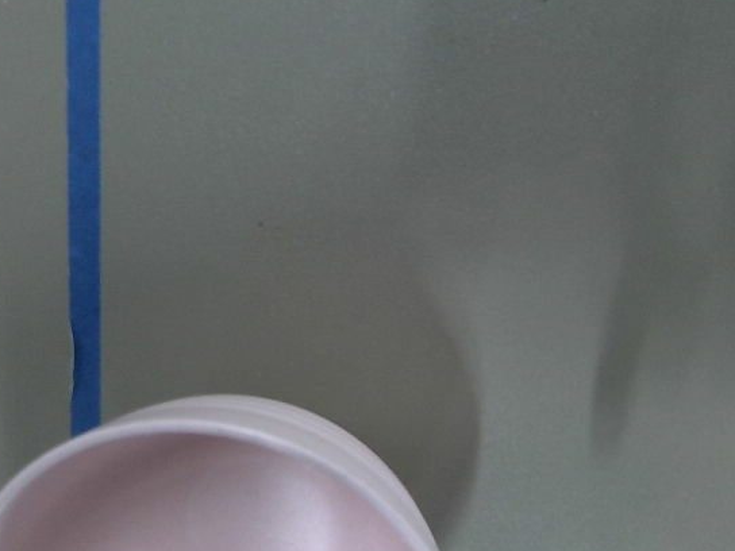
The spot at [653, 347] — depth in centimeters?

18.2 cm

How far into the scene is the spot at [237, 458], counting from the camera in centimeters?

19.3 cm

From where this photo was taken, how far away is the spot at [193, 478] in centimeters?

19.3 cm

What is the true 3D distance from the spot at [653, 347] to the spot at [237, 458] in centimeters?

12.9 cm

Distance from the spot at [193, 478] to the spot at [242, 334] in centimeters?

4.7 cm

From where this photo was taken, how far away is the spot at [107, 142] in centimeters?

18.3 cm

